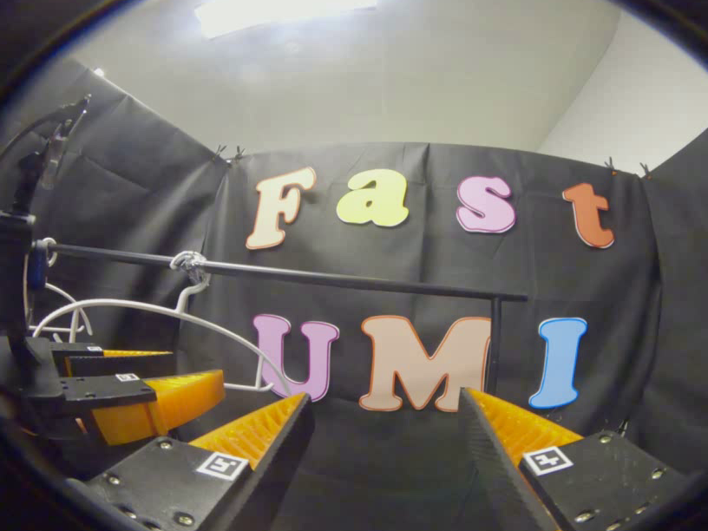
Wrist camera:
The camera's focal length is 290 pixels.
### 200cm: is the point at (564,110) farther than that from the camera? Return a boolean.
false

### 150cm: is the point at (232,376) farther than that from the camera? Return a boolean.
false

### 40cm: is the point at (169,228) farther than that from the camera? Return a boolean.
true

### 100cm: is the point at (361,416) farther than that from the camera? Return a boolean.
false

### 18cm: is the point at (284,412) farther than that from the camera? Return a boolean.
false

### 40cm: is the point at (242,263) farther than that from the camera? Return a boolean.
true

